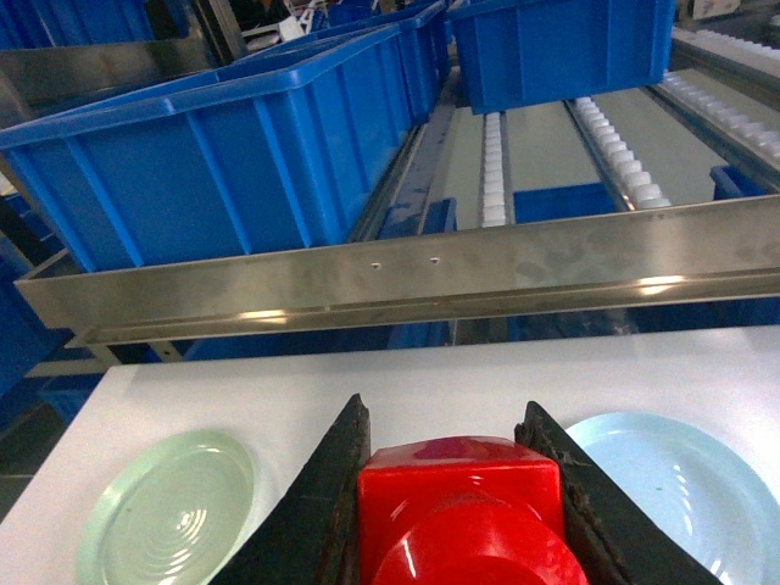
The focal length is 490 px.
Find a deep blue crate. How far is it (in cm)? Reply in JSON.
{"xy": [527, 51], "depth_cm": 79.1}
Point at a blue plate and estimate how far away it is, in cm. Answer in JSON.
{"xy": [686, 480], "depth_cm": 39.5}
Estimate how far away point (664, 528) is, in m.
0.37
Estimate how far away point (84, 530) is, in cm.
48.1
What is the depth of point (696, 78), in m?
0.86
